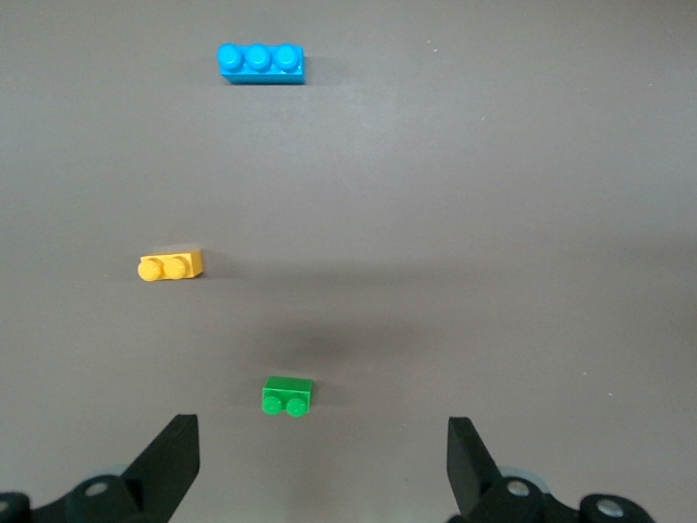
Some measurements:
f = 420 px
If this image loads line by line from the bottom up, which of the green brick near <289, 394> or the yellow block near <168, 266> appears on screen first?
the green brick
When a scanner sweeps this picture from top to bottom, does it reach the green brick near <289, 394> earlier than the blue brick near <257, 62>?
no
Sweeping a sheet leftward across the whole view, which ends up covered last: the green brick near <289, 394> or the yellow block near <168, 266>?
the yellow block
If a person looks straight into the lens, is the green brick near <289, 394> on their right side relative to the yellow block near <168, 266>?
no
